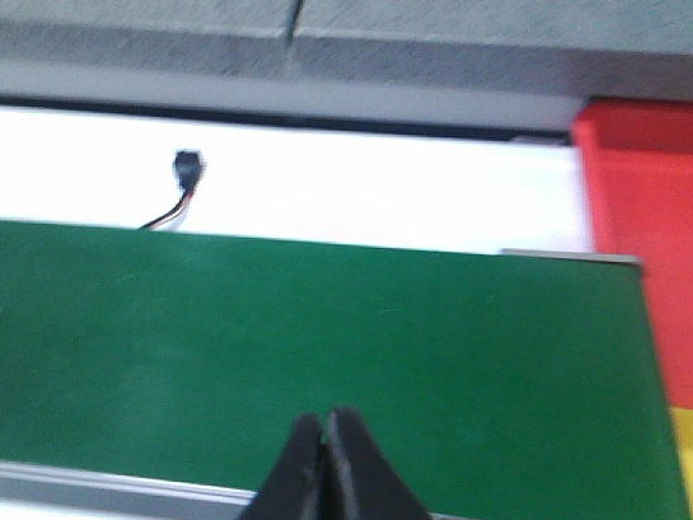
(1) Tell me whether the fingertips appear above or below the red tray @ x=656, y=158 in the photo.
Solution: Below
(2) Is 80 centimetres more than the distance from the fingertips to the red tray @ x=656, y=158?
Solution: Yes
